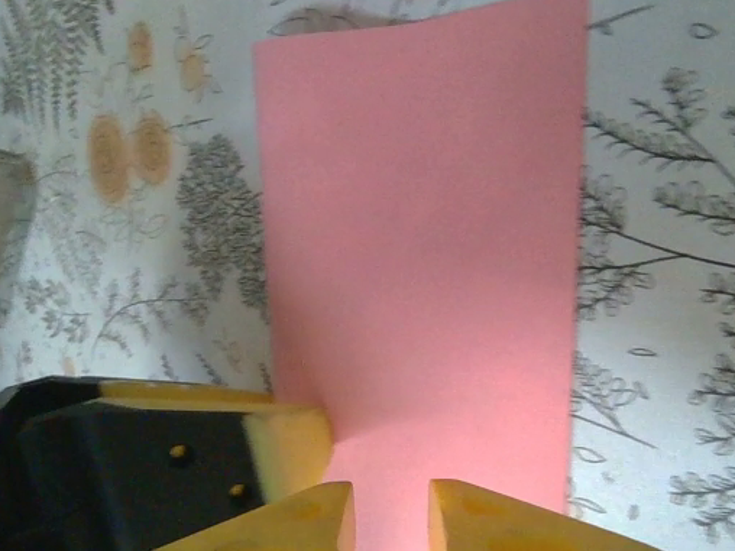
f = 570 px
The floral cloth located at (99, 61) is on the left or the right of the end effector?
left
Figure out the distance from the fingertips to the pink paper located at (424, 152). Answer in cm.
8.6
How far away does the floral cloth located at (99, 61) sit from the point where this was shot, in cm?
24.5
Need the vertical delta between the gripper's pointing axis and the floral cloth located at (99, 61) in end-effector coordinates. Answer in cm. Count down as positive.
-6.0
